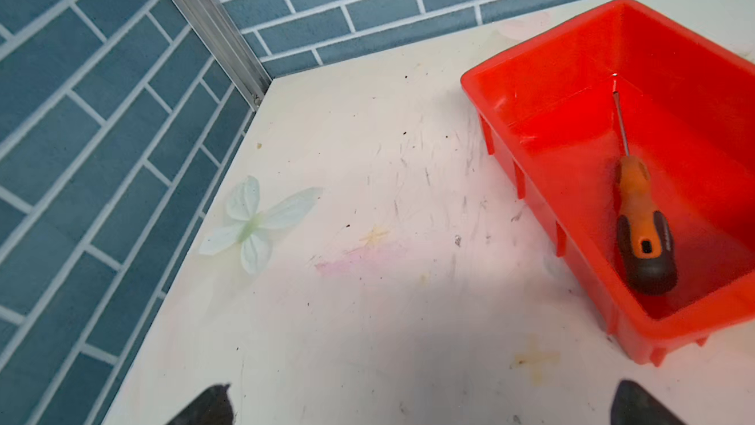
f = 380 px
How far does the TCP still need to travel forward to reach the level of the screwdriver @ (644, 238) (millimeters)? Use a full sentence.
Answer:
The screwdriver @ (644, 238) lies ahead of the gripper tips, along the gripper axis, by 98 millimeters.
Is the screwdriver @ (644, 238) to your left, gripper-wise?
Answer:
No.
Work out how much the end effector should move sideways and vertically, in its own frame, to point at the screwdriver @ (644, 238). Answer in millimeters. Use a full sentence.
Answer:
To center the screwdriver @ (644, 238) on the tool axis, the gripper moves 117 millimeters to the right and 31 millimeters down.
